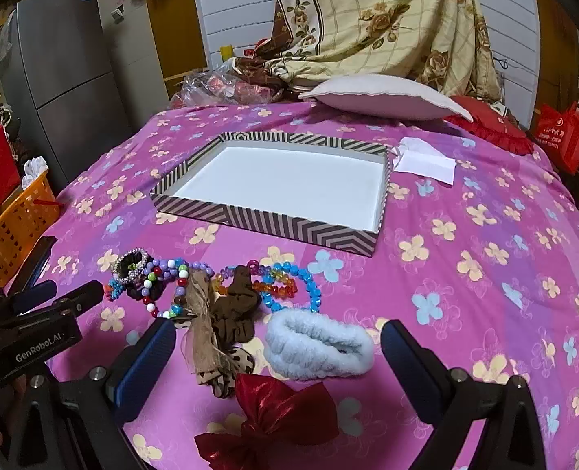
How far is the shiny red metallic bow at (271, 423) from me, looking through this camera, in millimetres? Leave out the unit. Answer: 137
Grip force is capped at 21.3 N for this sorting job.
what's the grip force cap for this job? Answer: 21.3 N
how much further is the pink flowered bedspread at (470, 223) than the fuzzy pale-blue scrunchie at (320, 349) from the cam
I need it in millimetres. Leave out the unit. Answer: 140
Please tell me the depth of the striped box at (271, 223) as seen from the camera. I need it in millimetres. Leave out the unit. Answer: 281
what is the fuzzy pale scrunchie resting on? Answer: It's resting on the pink flowered bedspread.
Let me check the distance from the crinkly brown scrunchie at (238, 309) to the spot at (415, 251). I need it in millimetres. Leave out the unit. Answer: 206
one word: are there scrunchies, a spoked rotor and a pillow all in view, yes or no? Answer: No
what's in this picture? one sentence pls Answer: An open striped box and a group of scrunchies and beaded bands lie on a floral bedspread, with a pillow and patterned cloth behind and black gripper parts at the near edges.
